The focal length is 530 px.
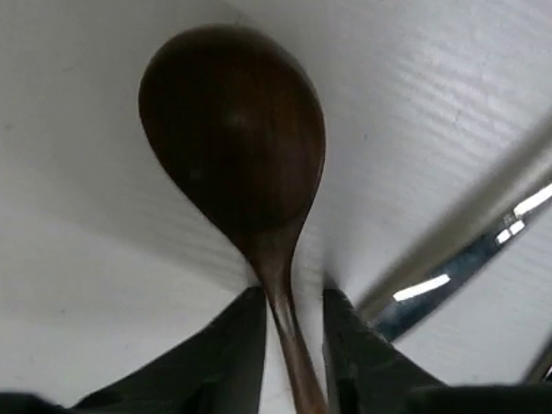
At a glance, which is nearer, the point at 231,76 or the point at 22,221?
the point at 231,76

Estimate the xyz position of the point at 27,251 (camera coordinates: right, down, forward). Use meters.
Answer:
(-0.065, 0.012, 0.142)

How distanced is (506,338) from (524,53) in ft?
0.32

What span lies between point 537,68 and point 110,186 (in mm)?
93

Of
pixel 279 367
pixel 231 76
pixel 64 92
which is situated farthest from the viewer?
pixel 279 367

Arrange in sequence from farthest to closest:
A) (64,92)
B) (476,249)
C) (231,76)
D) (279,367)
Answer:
1. (279,367)
2. (476,249)
3. (64,92)
4. (231,76)

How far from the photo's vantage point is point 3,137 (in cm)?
11.7

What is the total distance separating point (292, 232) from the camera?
11.4 cm

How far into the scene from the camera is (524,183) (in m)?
0.12

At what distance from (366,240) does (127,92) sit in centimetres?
6.5

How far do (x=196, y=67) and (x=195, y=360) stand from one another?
0.159 feet

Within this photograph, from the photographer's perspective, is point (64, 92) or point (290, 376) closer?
point (64, 92)

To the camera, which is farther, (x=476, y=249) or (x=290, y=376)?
(x=290, y=376)

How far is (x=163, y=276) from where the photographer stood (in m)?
0.15

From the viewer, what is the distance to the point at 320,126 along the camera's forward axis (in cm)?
9.7

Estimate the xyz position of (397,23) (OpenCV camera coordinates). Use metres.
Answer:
(0.021, -0.032, 0.094)

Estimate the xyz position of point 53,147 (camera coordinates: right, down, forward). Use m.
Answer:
(-0.047, -0.013, 0.118)

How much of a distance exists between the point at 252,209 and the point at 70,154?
0.04m

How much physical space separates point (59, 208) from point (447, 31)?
0.313 ft

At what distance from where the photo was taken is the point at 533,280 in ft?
0.46

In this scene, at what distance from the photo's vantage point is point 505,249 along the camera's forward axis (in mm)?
131

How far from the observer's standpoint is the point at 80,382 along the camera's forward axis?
0.19m

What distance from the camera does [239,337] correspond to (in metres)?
0.10
